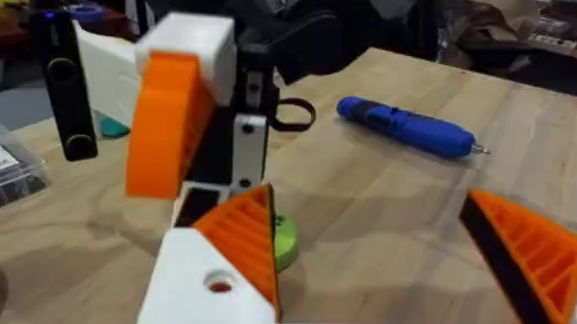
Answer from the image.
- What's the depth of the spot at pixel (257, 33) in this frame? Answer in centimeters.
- 24.2 cm.
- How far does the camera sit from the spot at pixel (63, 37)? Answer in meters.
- 0.245 m.
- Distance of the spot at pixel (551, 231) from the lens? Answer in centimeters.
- 11.2 cm.
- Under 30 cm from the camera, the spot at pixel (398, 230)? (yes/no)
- No.
